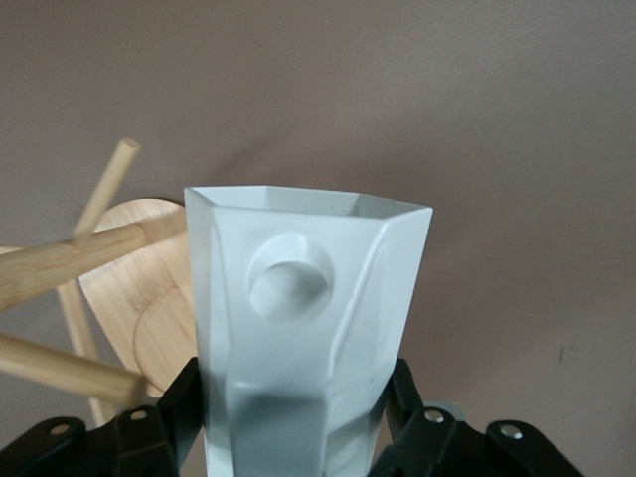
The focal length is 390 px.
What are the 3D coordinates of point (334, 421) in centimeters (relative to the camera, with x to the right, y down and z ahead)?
(0.4, 5.4, 11.6)

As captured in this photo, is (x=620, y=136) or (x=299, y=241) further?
(x=620, y=136)

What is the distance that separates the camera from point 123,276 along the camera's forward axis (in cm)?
35.9

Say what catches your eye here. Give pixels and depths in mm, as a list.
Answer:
- rack [71, 263]: 214 mm

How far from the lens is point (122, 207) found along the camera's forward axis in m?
0.35

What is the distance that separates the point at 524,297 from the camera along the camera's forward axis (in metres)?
0.44

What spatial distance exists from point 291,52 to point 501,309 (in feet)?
1.18

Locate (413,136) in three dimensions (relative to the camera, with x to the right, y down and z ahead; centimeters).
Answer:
(9.6, -11.0, 39.9)

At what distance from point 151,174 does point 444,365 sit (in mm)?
371

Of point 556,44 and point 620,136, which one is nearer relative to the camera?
point 556,44

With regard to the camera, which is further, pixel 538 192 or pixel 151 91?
pixel 538 192

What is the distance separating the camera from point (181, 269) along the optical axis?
367 mm

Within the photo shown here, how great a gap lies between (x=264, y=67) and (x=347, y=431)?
1.116 feet

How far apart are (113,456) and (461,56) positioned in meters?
0.44

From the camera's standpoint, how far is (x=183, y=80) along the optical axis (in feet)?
1.17

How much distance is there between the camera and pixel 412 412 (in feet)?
0.38

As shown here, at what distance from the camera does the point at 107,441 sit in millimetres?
106

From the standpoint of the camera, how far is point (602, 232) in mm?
450
